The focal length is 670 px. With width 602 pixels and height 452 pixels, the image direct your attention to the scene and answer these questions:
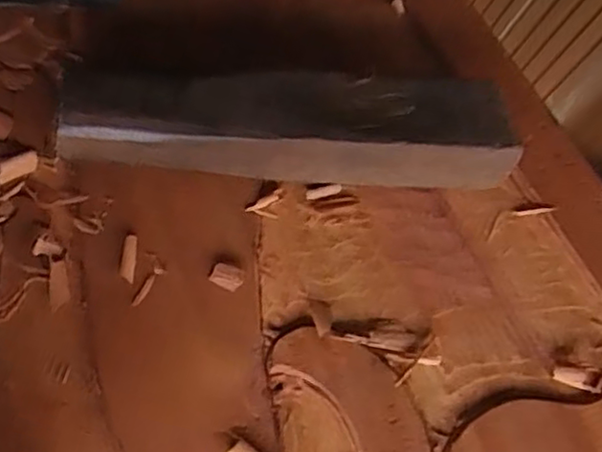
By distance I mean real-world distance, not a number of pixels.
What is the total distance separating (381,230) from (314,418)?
0.117 meters

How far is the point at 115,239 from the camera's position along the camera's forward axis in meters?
0.372

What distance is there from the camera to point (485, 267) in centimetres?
40.5

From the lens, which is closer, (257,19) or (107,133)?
(107,133)

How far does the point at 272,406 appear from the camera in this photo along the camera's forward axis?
1.152ft

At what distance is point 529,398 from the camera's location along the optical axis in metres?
0.373

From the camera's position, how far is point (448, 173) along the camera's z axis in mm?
406

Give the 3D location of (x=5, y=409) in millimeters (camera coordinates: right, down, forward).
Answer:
(-150, 93, 331)

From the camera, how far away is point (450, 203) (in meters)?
0.418

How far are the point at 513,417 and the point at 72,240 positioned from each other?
255 mm

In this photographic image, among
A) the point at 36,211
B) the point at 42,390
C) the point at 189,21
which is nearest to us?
the point at 42,390

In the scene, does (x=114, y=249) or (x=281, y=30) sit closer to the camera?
(x=114, y=249)

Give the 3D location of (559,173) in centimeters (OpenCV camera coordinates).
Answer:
(15.9, -3.3, 43.3)

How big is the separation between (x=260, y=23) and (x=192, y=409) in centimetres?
27.4

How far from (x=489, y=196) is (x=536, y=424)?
0.439ft

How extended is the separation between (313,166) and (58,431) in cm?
19.6

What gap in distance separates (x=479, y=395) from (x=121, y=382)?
18.8 cm

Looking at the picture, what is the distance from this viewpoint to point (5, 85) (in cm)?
40.5

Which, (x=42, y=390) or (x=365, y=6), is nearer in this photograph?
(x=42, y=390)

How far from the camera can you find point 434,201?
416 mm

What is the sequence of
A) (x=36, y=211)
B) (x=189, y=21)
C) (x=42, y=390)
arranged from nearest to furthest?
(x=42, y=390) → (x=36, y=211) → (x=189, y=21)

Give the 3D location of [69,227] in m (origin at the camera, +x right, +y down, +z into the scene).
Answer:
(-0.133, 0.001, 0.374)

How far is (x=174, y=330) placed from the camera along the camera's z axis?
13.98 inches
